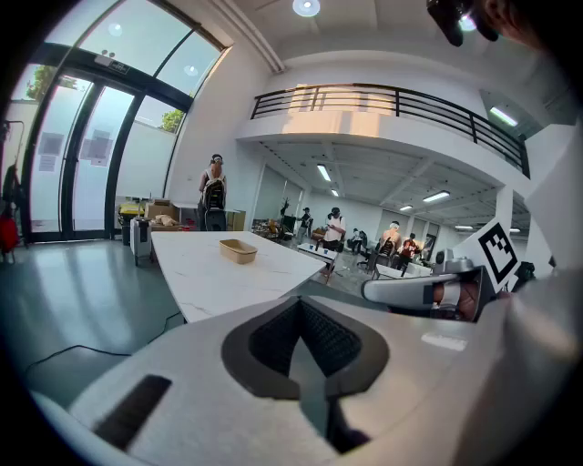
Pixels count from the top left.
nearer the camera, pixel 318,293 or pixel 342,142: Pixel 318,293
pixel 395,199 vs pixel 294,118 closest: Pixel 294,118
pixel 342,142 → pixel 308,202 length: 2.88 meters
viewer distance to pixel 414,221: 4.31 meters
